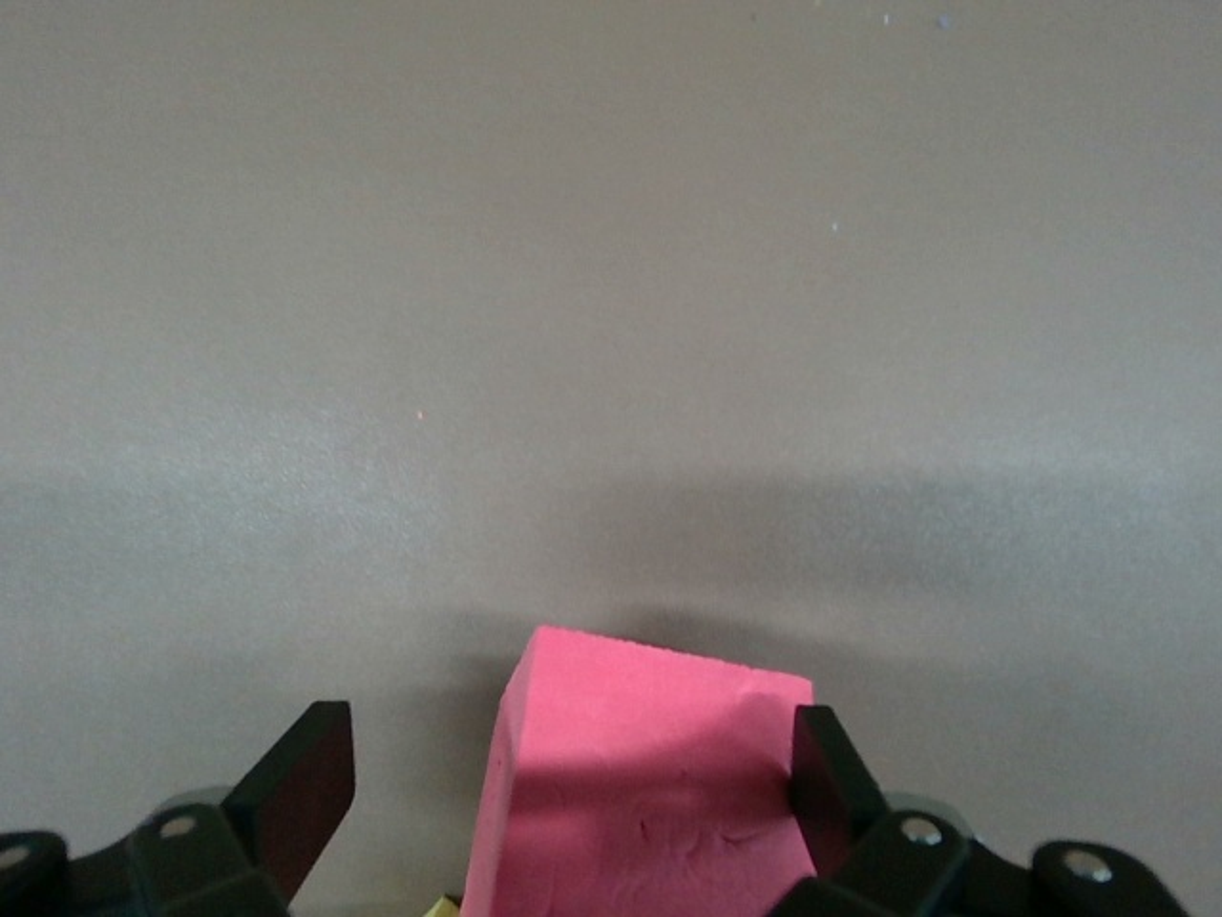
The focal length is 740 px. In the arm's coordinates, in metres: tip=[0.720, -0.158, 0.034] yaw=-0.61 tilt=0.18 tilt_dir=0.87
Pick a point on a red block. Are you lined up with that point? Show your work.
Red block: at (638, 784)
Spot straight below the gripper: (570, 746)
Error right in the image: about 0.015 m
Error up in the image: about -0.002 m
Image right, in the arm's axes = (cos(yaw), sin(yaw)) = (cos(-0.61), sin(-0.61)) = (0.820, -0.573)
Image up, in the arm's axes = (-sin(yaw), cos(yaw)) = (0.573, 0.820)
Move = error right * image right + error up * image up = 0.015 * (0.820, -0.573) + (-0.002) * (0.573, 0.820) = (0.011, -0.010) m
New position = tip + move = (0.720, -0.158) + (0.011, -0.010) = (0.731, -0.168) m
Length of the move = sqrt(0.011^2 + (-0.010)^2) = 0.015 m
Lined up (within 0.02 m)? 0.015 < 0.02, so yes
